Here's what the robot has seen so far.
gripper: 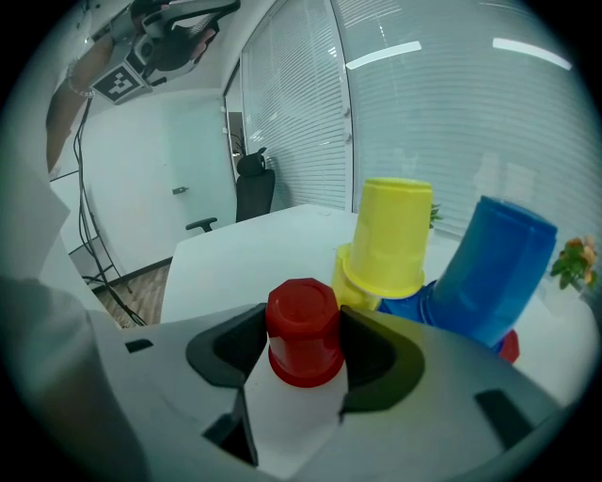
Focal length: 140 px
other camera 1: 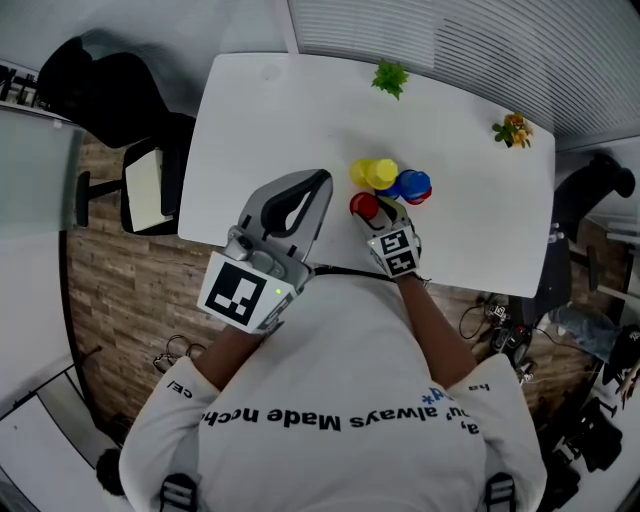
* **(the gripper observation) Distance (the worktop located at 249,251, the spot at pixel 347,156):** 17.6 inches
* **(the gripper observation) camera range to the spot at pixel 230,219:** 80.0 inches
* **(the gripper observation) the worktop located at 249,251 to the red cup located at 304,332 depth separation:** 10.0 inches
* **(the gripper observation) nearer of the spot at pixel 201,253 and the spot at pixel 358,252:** the spot at pixel 358,252
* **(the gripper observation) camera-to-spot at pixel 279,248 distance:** 13.0 inches
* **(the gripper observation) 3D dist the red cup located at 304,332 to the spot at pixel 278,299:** 1.0 inches
